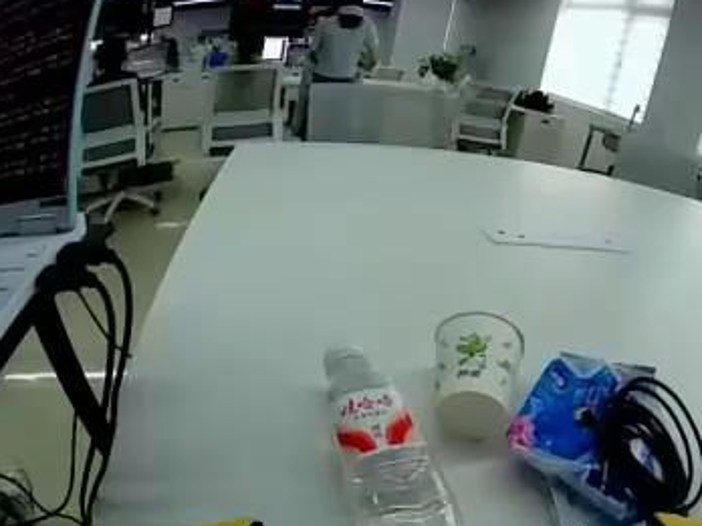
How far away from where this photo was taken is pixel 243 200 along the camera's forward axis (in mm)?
703

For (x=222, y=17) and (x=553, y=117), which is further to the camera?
(x=222, y=17)

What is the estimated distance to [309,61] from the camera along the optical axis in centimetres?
269.2

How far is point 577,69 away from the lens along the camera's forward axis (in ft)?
12.06

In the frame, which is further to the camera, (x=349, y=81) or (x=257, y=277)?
(x=349, y=81)

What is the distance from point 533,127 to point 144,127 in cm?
287.1

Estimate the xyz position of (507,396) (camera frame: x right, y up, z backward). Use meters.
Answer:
(0.106, -0.090, -0.266)

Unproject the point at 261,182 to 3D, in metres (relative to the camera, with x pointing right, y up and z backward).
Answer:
(-0.175, 0.155, -0.795)

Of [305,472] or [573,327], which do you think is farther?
[573,327]

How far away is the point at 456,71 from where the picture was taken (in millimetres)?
3391

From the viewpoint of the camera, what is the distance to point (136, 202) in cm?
287.7

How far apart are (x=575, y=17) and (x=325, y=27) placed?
2.95m

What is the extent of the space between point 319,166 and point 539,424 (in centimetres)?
74.8

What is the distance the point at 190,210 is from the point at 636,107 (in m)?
3.51

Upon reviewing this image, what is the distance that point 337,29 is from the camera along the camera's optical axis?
249.5 cm

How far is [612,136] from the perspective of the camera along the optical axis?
2743mm

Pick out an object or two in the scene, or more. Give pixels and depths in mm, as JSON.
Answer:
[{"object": "thin flat pale strip", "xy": [555, 238], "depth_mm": 649}, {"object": "large white table", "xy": [464, 242], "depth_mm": 599}]

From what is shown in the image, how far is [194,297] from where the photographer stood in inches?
17.35
